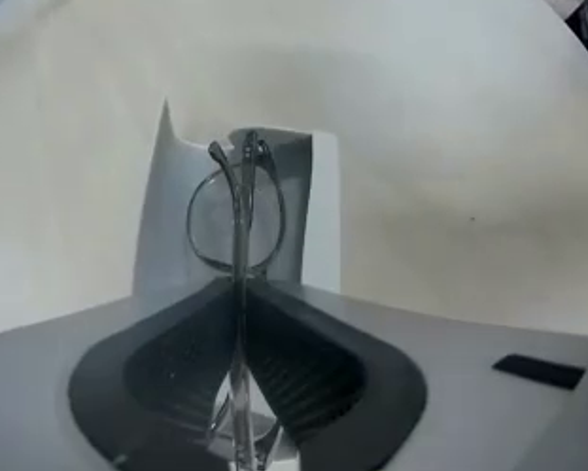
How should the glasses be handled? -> Gently, without bending the frame or touching the lenses.
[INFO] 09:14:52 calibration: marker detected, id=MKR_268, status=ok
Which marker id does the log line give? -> MKR_268
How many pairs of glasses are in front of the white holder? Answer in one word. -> One
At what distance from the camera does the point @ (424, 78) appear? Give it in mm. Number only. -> 173
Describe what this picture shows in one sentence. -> A gripper with dark, ribbed fingers is at a pair of clear-framed glasses, with a white open holder behind them on a pale surface.
